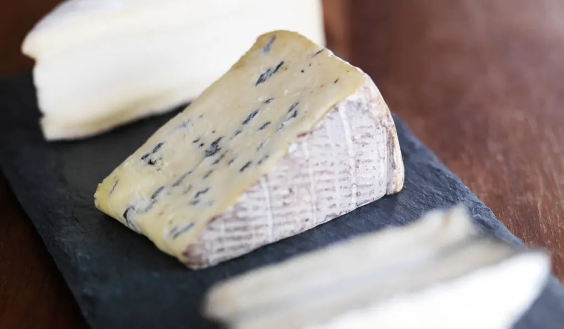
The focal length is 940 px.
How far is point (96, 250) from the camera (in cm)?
30.5
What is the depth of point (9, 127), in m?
0.40
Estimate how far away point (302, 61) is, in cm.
31.5
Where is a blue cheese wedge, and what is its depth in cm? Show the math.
Location: (259, 157)
Edge pixels: (115, 217), (381, 100)
Apparent size = √((381 - 115)² + (217 - 100)²) = 291 px
Real size ≈ 9.3 cm
Distance from the camera = focal length · real size / apparent size = 940 · 9.3 / 291 = 30.0 cm
